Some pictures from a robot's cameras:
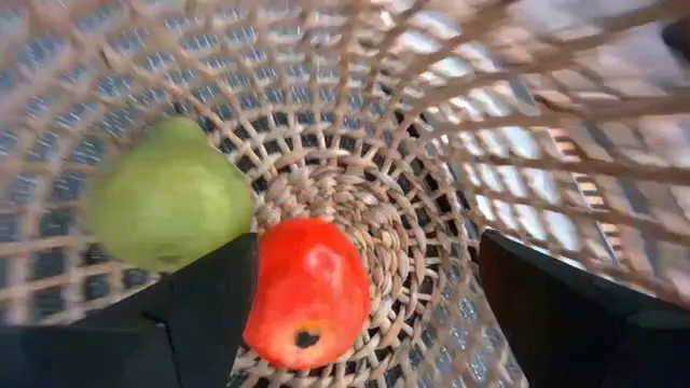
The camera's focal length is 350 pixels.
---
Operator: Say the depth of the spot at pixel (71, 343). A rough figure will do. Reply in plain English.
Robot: The camera is 41 millimeters from the spot at pixel (71, 343).
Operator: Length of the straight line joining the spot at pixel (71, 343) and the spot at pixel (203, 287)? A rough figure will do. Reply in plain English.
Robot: Best guess: 31 millimeters.
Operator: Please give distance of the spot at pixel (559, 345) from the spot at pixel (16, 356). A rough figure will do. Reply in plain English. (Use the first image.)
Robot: It comes to 88 millimeters.
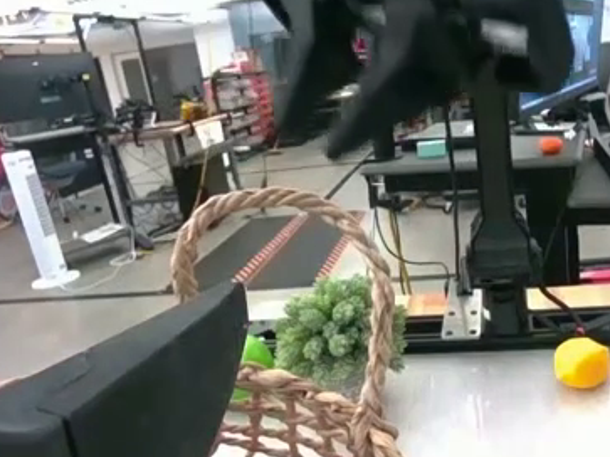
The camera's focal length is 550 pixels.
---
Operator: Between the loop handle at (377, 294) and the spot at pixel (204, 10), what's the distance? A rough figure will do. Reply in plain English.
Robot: They're about 5435 millimeters apart.
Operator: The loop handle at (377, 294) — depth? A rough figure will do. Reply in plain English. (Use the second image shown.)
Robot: Approximately 280 millimeters.
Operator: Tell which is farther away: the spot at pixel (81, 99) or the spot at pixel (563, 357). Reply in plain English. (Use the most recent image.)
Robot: the spot at pixel (81, 99)
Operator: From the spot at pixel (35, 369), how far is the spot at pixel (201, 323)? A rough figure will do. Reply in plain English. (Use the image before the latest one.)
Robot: That's roughly 34 millimeters.
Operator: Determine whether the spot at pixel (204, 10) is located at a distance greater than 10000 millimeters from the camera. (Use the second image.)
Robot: no
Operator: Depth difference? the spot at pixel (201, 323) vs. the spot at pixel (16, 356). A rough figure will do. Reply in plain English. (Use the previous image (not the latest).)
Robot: by 35 millimeters
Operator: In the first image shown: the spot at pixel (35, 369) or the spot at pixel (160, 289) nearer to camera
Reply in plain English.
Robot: The spot at pixel (35, 369) is nearer the lens.
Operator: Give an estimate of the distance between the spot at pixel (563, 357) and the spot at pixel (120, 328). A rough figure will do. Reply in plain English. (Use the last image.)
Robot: They're about 2649 millimeters apart.
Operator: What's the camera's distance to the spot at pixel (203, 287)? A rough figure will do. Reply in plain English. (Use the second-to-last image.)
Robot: Somewhere near 72 millimeters.
